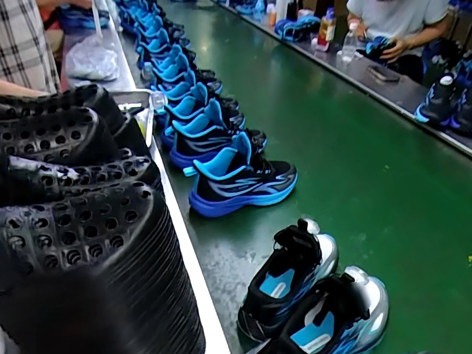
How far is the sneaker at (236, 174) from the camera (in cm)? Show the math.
Opposite edges: (194, 170), (297, 170)
Actual size parallel to the image plane ~ 21.2 cm
Apparent size = 297 - 194 = 103 px
Focal length ~ 350 px
Distance = focal length * actual size / apparent size = 350 * 21.2 / 103 = 72.0 cm
